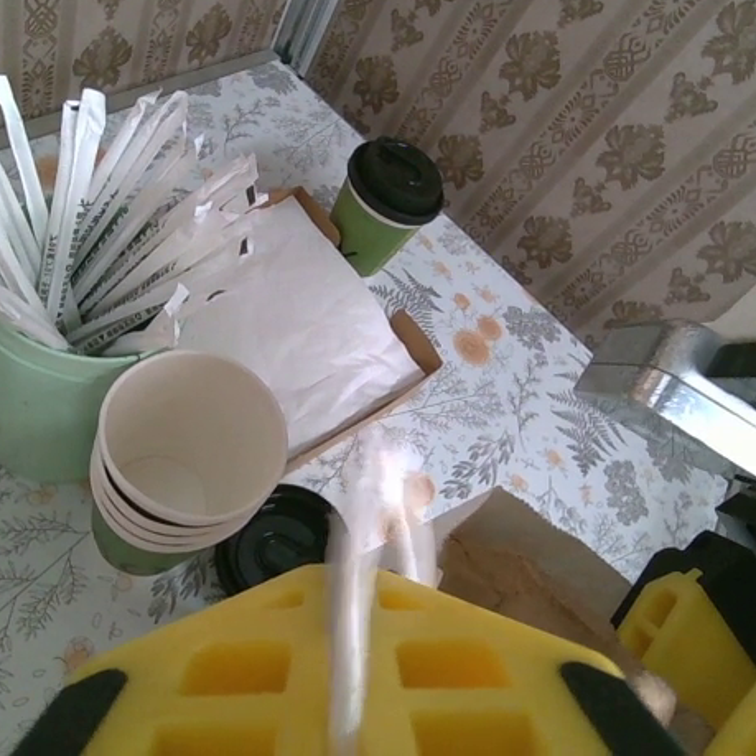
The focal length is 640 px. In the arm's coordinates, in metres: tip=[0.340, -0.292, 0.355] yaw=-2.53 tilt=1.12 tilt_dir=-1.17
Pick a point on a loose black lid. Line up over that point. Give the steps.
Loose black lid: at (275, 539)
Going straight down, the gripper lands: below the image
Gap right in the image ≈ 0.090 m
Gap up in the image ≈ 0.130 m
Image right, in the arm's axes = (cos(yaw), sin(yaw)) = (cos(-2.53), sin(-2.53)) = (-0.819, -0.574)
Image up, in the arm's axes = (-sin(yaw), cos(yaw)) = (0.574, -0.819)
Move = gap right · image right + gap up · image up = 0.090 · (-0.819, -0.574) + 0.130 · (0.574, -0.819) = (0.001, -0.158) m
Target = tip + move = (0.340, -0.292) + (0.001, -0.158) = (0.341, -0.450) m
Distance to move = √(0.001² + (-0.158)²) = 0.158 m
Lined up already (within 0.02 m)? 0.158 ≥ 0.02, so no
